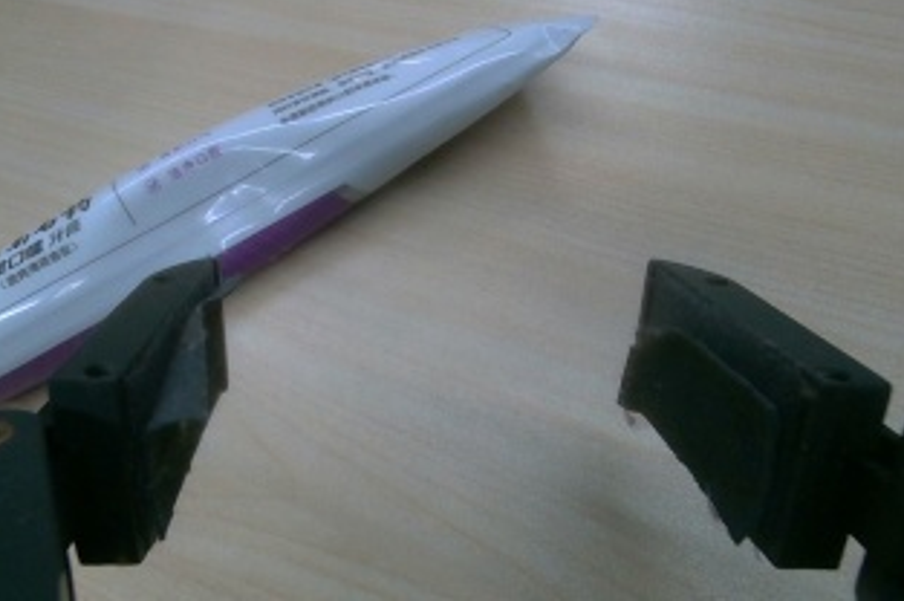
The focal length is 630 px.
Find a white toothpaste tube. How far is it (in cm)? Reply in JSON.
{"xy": [258, 180], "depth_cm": 15.2}
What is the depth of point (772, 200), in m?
0.150
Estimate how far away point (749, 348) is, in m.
0.071
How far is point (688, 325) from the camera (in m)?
0.082
